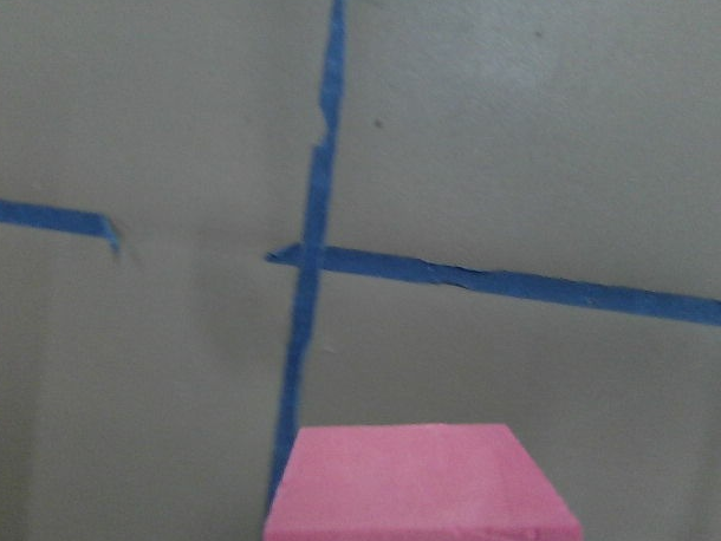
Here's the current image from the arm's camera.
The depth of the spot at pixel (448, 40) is 10 in.
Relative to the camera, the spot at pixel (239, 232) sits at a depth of 10 in.
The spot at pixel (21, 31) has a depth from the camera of 11 in.
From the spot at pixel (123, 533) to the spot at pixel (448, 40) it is 11 in.
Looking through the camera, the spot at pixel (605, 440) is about 9 in away.
